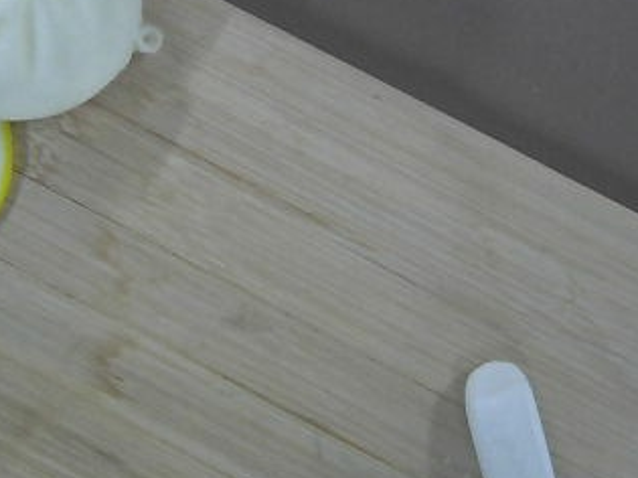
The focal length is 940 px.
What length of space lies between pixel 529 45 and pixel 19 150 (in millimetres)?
136

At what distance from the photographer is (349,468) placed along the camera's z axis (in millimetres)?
251

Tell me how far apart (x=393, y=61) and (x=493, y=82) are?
2.7 cm

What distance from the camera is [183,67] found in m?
0.242

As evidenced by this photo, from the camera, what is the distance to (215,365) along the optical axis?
0.251 m

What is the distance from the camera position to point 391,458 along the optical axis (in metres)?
0.249

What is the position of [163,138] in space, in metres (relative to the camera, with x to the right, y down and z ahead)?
(-0.040, -0.026, 0.245)

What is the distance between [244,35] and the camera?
23.9 centimetres

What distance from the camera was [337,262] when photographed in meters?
0.244

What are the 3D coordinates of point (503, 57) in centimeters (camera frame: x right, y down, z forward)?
(4.9, -4.8, 24.7)

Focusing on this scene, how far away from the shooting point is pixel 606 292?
237 mm

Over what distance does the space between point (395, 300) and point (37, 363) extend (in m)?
0.095

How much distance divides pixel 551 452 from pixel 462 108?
0.093 metres

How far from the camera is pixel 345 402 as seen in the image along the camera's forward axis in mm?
249

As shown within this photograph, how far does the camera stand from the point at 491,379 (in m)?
0.239

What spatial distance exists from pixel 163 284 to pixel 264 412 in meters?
0.042

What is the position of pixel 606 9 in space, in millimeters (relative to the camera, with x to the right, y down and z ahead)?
(76, -61, 242)

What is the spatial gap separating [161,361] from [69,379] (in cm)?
2.5
